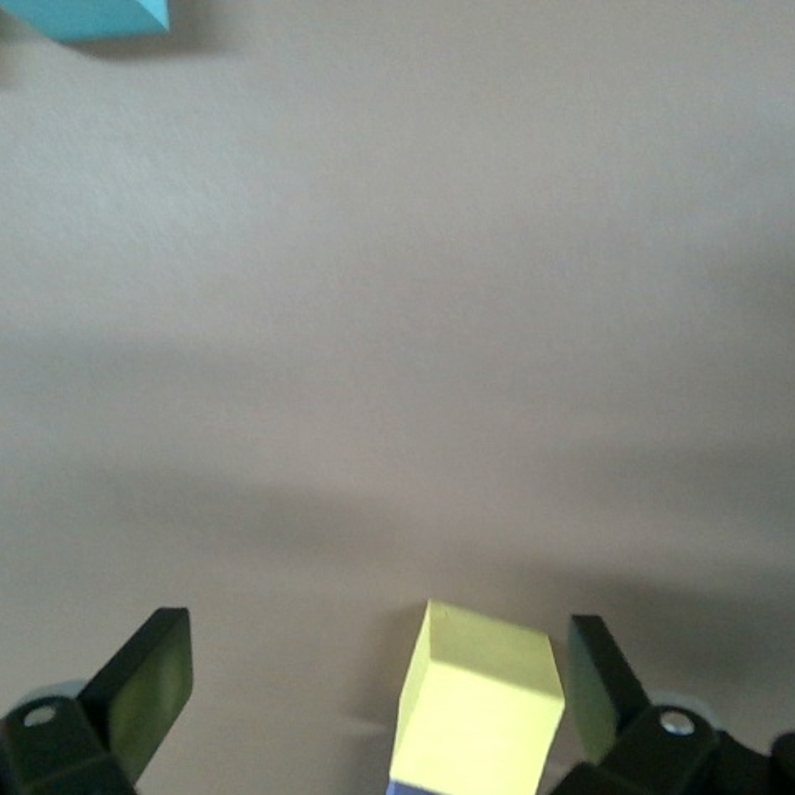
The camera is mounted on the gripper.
After rotating the picture half a turn, is the pale yellow-green block at pixel (479, 711) on the right or left of the light blue block at pixel (78, 25)? left
In the camera image, the light blue block at pixel (78, 25) is present on which side of the pale yellow-green block at pixel (479, 711): left or right? left
If y grows downward from the top of the photo, does the light blue block at pixel (78, 25) have a bigger y than the pale yellow-green block at pixel (479, 711)? no
